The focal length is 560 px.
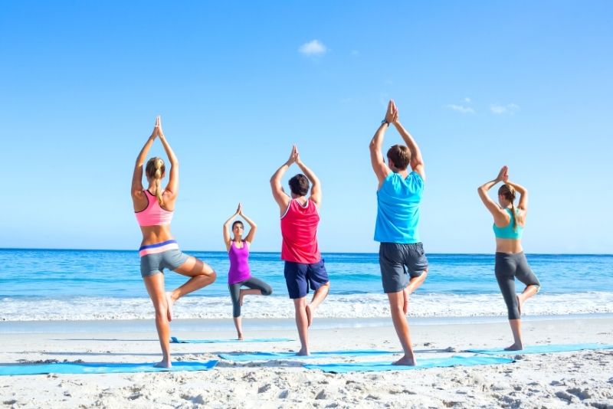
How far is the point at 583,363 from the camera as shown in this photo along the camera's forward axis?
5.37 metres

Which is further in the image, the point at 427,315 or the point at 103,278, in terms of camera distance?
the point at 103,278

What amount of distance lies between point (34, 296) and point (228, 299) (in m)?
6.16

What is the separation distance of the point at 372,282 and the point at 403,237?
2112 centimetres

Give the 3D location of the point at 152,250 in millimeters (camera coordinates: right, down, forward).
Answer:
(-1355, 409, 4895)

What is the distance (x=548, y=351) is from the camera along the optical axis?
246 inches

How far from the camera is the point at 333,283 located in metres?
25.4

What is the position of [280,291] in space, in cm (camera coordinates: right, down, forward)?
(-86, 293, 1870)

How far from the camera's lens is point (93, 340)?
7.80 meters

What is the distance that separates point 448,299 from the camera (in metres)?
16.8

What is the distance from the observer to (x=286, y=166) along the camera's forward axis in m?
5.95

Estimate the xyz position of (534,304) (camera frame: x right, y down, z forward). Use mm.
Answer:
(6041, 2650, 14711)

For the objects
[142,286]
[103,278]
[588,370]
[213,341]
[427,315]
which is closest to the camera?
[588,370]

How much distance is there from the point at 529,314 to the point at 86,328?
9297 millimetres

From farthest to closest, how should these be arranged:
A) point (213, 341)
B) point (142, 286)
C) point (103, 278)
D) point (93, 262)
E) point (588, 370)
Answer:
1. point (93, 262)
2. point (103, 278)
3. point (142, 286)
4. point (213, 341)
5. point (588, 370)

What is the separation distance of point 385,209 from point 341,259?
5478cm

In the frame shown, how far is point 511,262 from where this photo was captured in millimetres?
6191

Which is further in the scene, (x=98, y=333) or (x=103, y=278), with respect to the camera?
(x=103, y=278)

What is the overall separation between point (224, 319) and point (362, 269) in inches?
1020

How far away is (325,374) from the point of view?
4715 mm

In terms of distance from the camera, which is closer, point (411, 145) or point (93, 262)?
point (411, 145)

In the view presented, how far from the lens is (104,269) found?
31.7 metres

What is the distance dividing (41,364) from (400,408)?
142 inches
